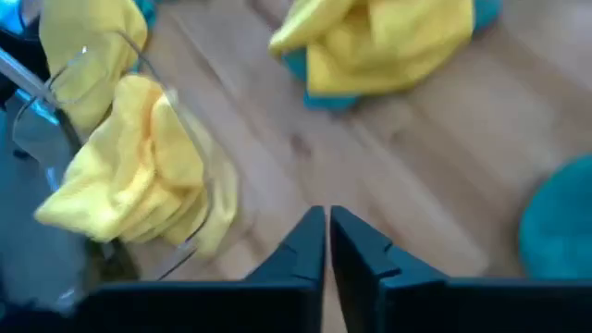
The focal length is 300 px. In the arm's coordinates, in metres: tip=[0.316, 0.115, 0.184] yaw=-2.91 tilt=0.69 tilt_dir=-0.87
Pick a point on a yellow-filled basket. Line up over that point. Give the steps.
Yellow-filled basket: at (199, 194)
Spot straight below the gripper: (385, 234)
Offset right in the image ≈ -0.193 m
Offset up in the image ≈ 0.043 m
Image right, in the arm's axes = (cos(yaw), sin(yaw)) = (cos(-2.91), sin(-2.91)) = (-0.973, -0.230)
Image up, in the arm's axes = (-sin(yaw), cos(yaw)) = (0.230, -0.973)
Move = offset right * image right + offset up * image up = -0.193 * (-0.973, -0.230) + 0.043 * (0.230, -0.973) = (0.198, 0.003) m
Goal = tip + move = (0.316, 0.115) + (0.198, 0.003) = (0.514, 0.118) m
Length of the move = sqrt(0.198^2 + 0.003^2) = 0.198 m
Lined up before moving (within 0.02 m)? 0.198 >= 0.02, so no
